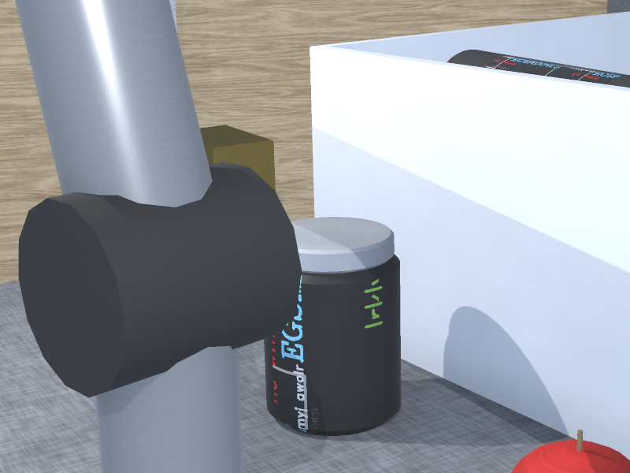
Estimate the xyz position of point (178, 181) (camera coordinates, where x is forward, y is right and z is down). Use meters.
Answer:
(0.450, -0.052, -0.021)

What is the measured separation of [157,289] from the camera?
0.43 metres

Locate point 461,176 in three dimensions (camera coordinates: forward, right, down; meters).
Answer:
(0.774, 0.096, -0.039)

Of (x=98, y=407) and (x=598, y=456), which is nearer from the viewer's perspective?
(x=98, y=407)

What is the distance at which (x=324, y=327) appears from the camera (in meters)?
0.72

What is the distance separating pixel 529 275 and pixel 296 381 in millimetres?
160

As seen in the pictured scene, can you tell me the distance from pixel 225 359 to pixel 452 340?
367mm

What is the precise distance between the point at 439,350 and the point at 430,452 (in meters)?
0.12

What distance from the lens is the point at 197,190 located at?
1.494 feet

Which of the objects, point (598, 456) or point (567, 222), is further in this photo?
point (567, 222)

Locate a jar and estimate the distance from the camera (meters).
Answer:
(339, 332), 0.717 meters

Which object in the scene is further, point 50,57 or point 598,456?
point 598,456

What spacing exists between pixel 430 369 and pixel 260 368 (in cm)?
12.3

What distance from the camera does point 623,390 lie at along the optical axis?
689 mm

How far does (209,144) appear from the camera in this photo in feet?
8.54

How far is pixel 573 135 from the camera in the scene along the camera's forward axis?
2.247 feet

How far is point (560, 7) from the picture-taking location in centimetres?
364.0

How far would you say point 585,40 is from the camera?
3.432ft
